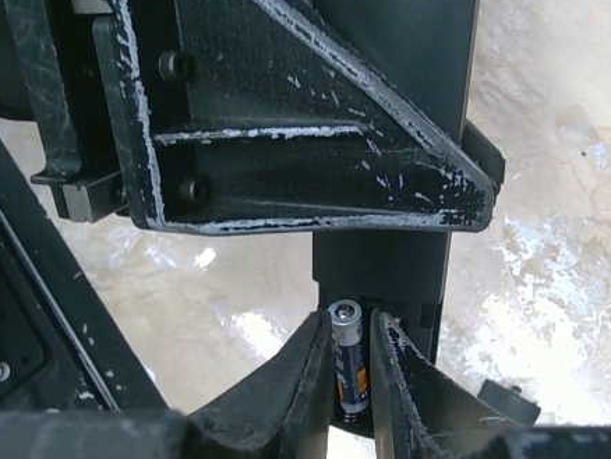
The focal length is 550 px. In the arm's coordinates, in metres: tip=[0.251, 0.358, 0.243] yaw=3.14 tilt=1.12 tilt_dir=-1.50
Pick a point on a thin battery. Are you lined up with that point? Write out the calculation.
Thin battery: pixel (345, 311)
Spot straight below the gripper: (349, 322)
Error right in the picture ≈ -0.001 m
Error up in the picture ≈ 0.003 m
Picture right, in the arm's axes = (cos(yaw), sin(yaw)) = (cos(3.14), sin(3.14)) = (-1.000, 0.002)
Picture up, in the arm's axes = (-sin(yaw), cos(yaw)) = (-0.002, -1.000)
Move = error right × picture right + error up × picture up = -0.001 × (-1.000, 0.002) + 0.003 × (-0.002, -1.000) = (0.001, -0.003) m
New position = tip + move = (0.251, 0.358) + (0.001, -0.003) = (0.252, 0.355) m
Distance to move = √(0.001² + (-0.003)²) = 0.003 m
Lined up (within 0.02 m)? 0.003 < 0.02, so yes
